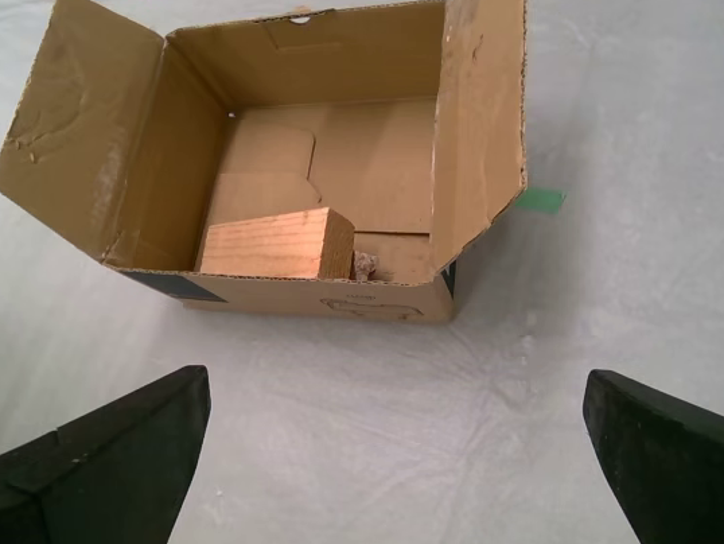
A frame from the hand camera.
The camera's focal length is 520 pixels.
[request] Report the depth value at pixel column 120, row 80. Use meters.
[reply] Somewhere near 0.374 metres.
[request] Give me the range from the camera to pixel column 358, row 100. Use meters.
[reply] The camera is 0.454 metres from pixel column 358, row 100.
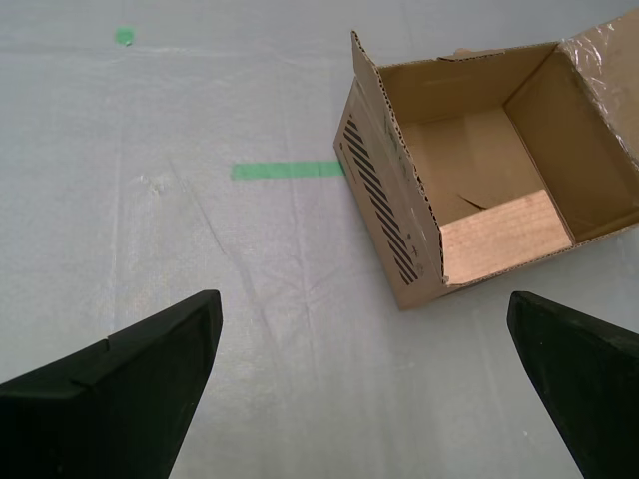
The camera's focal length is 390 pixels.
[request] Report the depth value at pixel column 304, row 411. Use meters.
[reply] Somewhere near 0.279 metres.
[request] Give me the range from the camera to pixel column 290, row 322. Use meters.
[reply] The camera is 0.297 metres from pixel column 290, row 322.
